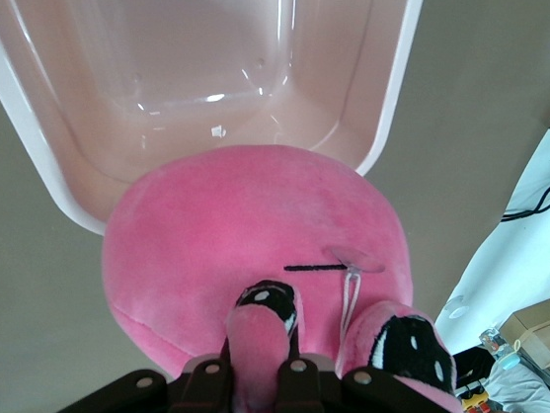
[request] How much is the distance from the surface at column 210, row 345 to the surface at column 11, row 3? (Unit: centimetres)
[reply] Roughly 23.0 cm.
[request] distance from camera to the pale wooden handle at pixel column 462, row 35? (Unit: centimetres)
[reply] I can't see the pale wooden handle here.
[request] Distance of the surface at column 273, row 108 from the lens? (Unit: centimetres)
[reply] Roughly 40.0 cm.
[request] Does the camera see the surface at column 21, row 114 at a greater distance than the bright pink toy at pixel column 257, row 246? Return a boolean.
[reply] True
